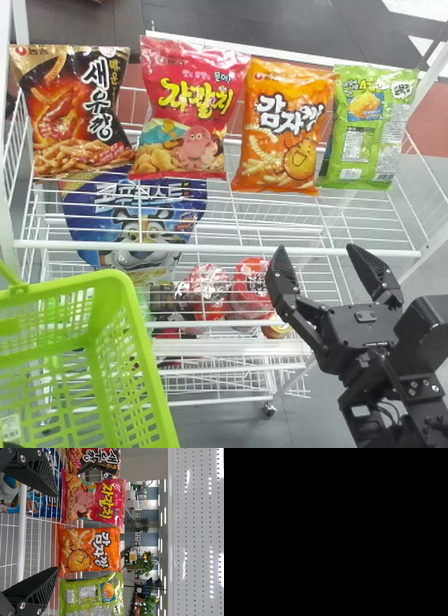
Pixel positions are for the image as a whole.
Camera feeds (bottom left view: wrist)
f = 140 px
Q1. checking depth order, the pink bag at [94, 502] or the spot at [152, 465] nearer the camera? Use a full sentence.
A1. Comparing how far the pink bag at [94, 502] and the spot at [152, 465] are from the camera, the nearer is the pink bag at [94, 502].

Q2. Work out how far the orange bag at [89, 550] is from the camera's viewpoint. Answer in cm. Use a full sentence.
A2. The camera sees the orange bag at [89, 550] at a depth of 43.8 cm.

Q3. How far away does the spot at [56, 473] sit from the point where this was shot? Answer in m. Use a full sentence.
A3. Seen from the camera, the spot at [56, 473] lies at a depth of 0.472 m.

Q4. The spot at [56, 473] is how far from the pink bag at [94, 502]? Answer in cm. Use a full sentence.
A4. The distance of the pink bag at [94, 502] from the spot at [56, 473] is about 17.7 cm.

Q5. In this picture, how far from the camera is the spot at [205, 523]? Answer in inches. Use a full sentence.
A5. In this image, the depth of the spot at [205, 523] is roughly 17.3 in.

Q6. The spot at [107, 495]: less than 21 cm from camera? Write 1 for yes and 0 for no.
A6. 0

